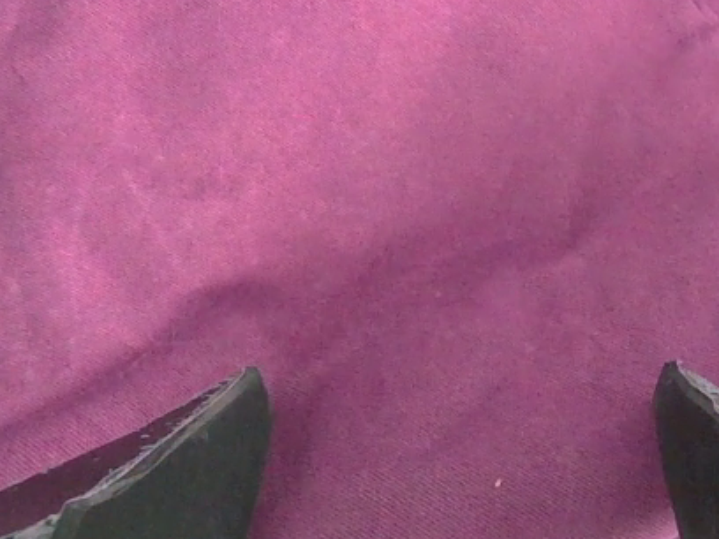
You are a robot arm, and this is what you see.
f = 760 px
What is the distance between the camera and the surface at column 578, row 497?
A: 340 mm
B: 746 mm
C: 155 mm
D: 1637 mm
-> C
Where along the depth axis is the surface at column 397, row 263, counting from the camera?
A: 195 mm
B: 134 mm
-> A
Tell me how far into the scene the surface at column 702, row 485 sits, measured from the camera.
A: 65 mm
B: 113 mm
-> B
Depth check: which is nearer the camera, the surface at column 557, row 198 or the surface at column 416, row 531?
A: the surface at column 416, row 531
B: the surface at column 557, row 198
-> A
What is the depth value of the surface at column 656, row 78?
A: 186 mm
B: 649 mm
C: 348 mm
-> A
I'd like the distance from the camera to the surface at column 453, row 363.
A: 104 mm
B: 175 mm
C: 295 mm
-> B
Please compute the straight-line distance between the surface at column 453, row 363 and the surface at column 656, row 78.
A: 31 mm
B: 89 mm
C: 18 mm
D: 53 mm
-> B
